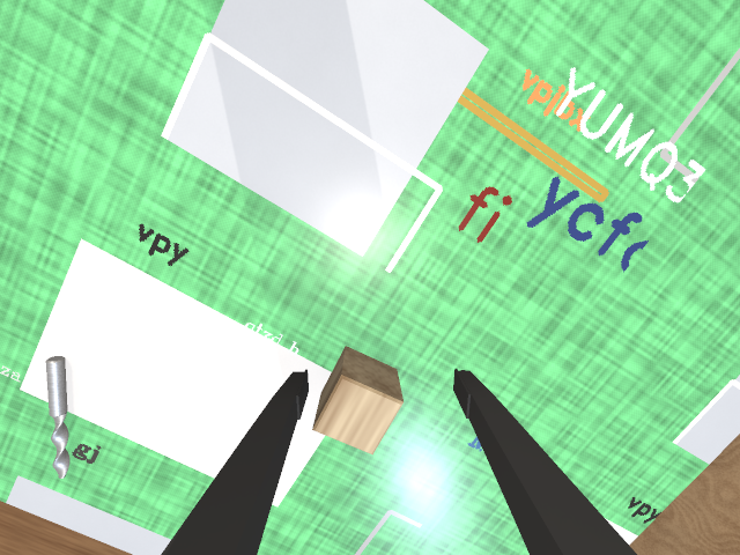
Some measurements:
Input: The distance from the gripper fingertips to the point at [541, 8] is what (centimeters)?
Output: Close to 15.7 cm.
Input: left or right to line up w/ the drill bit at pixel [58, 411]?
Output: Left, as far as I can tell.
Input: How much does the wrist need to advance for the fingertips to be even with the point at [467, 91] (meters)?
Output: It's 0.015 m.
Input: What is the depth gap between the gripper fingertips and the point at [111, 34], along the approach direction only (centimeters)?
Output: Something like 1.5 cm.
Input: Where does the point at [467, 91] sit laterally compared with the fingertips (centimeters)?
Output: About 3.3 cm right.
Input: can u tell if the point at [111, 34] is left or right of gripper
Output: Should be left.
